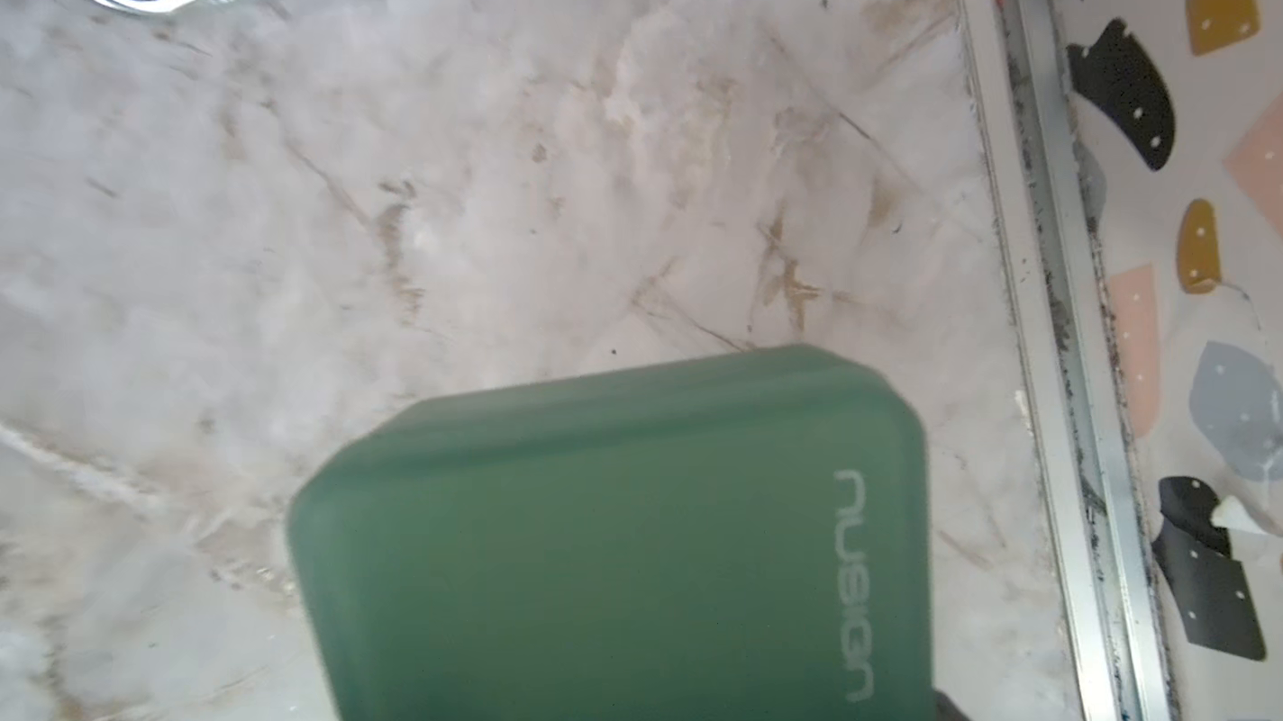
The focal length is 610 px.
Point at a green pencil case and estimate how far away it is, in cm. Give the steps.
Pixel: (628, 591)
Edges: (321, 655), (931, 631)
Apparent size = √((931 − 321)² + (655 − 631)²) = 610 px
Real size ≈ 6.9 cm
Depth = focal length × real size ÷ apparent size = 610 × 6.9 ÷ 610 = 6.9 cm
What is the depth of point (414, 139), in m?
0.17
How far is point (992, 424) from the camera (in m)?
0.17
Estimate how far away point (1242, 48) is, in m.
0.16
